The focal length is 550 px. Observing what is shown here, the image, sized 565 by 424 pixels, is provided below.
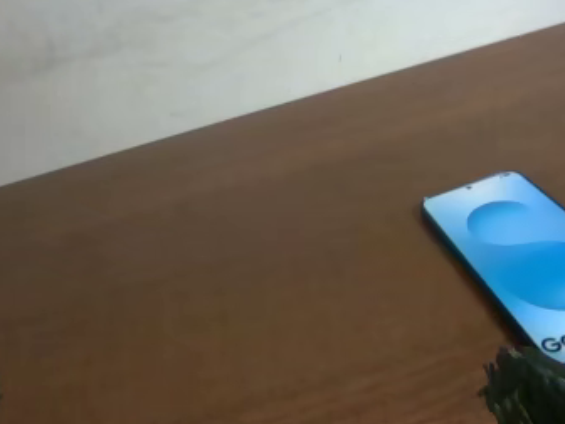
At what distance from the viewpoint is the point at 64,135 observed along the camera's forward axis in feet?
2.00

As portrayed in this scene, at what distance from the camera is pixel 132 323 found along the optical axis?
1.233ft

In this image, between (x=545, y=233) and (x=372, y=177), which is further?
(x=372, y=177)

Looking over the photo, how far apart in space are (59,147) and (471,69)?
0.47 meters

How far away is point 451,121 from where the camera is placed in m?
0.50

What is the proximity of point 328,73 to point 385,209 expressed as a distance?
0.26m

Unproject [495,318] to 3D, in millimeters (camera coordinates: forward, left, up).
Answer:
(310, -116, -58)

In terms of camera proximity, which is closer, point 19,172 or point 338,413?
point 338,413

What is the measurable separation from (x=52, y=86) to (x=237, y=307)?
1.208ft

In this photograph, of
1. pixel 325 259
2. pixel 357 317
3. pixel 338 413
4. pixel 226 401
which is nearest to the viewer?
pixel 338 413

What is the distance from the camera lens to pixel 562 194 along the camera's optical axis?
38.2 centimetres

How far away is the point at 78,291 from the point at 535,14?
0.56 meters

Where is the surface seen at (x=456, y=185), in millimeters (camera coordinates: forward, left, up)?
(417, -130, 20)

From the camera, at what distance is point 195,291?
0.39 meters

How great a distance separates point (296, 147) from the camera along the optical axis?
0.53m

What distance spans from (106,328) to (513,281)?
26.2 cm

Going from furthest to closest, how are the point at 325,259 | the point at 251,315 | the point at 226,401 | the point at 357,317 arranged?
the point at 325,259
the point at 251,315
the point at 357,317
the point at 226,401

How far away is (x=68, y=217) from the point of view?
0.52 metres

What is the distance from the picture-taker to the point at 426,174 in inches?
17.29

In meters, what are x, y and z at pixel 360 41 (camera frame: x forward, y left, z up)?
(0.600, -0.086, 0.189)

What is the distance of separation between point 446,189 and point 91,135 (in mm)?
402

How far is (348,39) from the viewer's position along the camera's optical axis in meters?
0.60

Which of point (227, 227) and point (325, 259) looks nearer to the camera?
point (325, 259)
